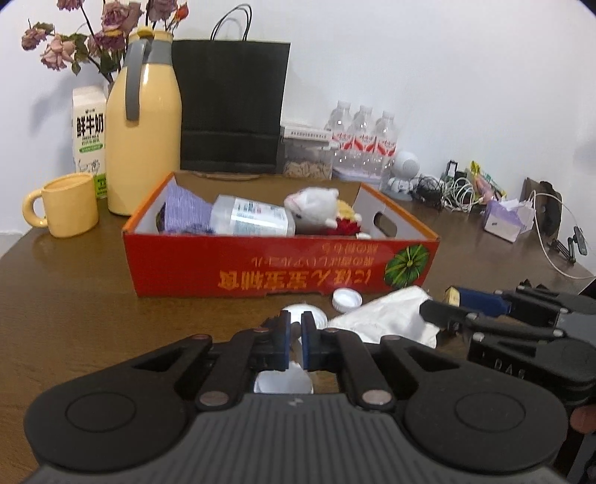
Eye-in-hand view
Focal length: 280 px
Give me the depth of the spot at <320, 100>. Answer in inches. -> 24.2 inches
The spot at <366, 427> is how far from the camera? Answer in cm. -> 4.8 centimeters
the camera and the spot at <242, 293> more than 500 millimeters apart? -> no
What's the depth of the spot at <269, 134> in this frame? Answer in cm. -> 52.1 centimeters
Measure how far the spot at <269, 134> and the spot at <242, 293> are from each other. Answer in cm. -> 37.4 centimeters
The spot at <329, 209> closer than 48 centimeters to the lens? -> yes
